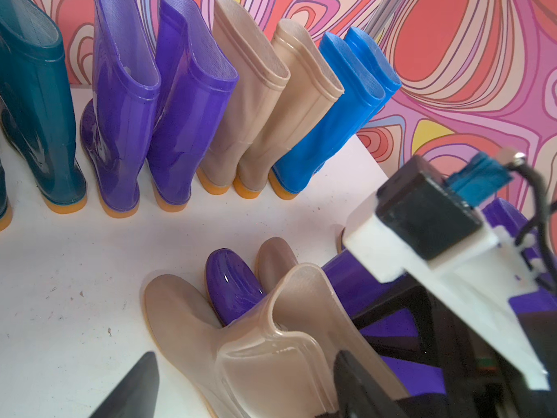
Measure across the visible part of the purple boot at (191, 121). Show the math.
Real size ≈ 26.4 cm
Edges: (185, 204), (201, 15)
Apparent size = √((201 − 185)² + (204 − 15)²) = 190 px
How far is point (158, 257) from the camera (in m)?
0.443
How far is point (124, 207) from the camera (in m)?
0.431
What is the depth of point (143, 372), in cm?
8.2
